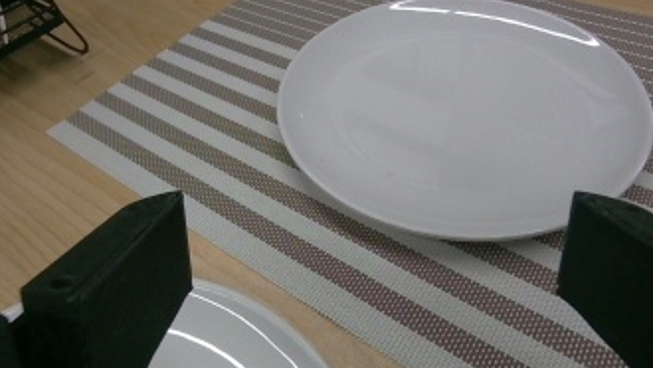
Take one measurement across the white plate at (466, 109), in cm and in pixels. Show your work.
Real span: about 19.4 cm
Opposite edges: (278, 117), (652, 117)
Span in the image = 652 - 278 = 374 px
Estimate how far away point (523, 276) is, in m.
0.188
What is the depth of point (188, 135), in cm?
26.3
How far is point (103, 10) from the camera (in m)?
0.375
